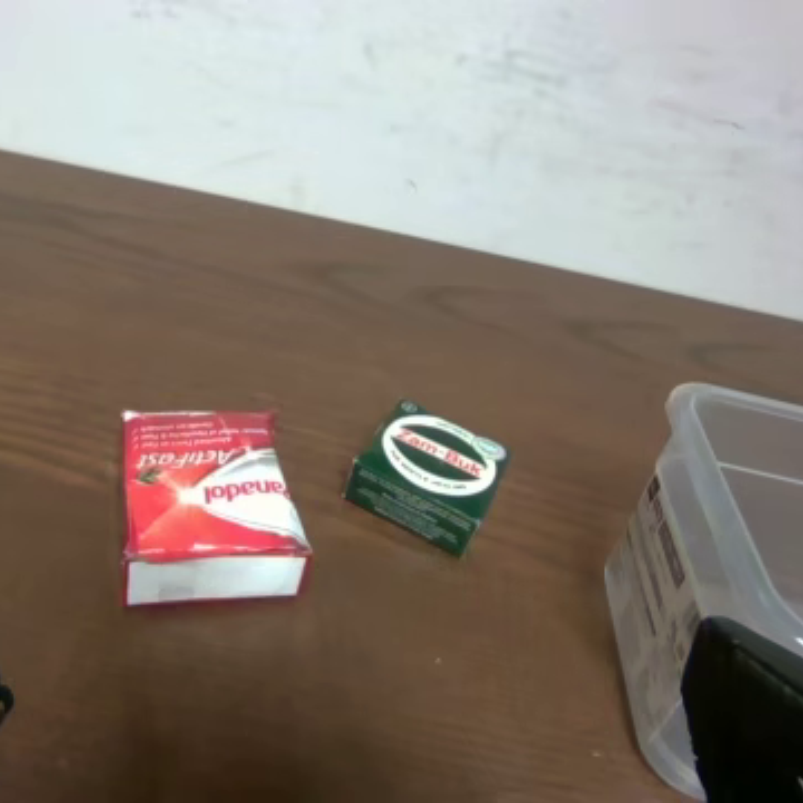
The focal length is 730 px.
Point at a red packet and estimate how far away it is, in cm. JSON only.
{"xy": [217, 547], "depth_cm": 26.7}
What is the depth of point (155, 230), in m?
0.529
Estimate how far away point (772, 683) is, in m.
0.077
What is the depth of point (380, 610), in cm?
29.8
